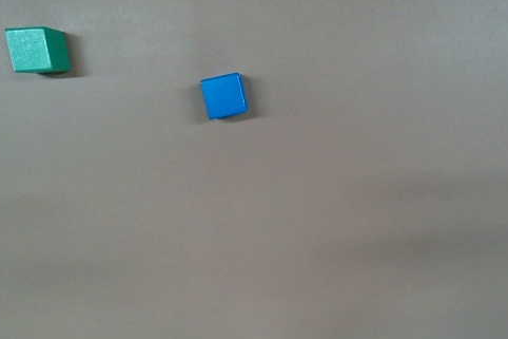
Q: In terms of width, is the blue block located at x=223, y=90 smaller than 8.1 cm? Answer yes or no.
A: yes
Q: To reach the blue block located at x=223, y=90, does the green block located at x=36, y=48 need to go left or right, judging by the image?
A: right
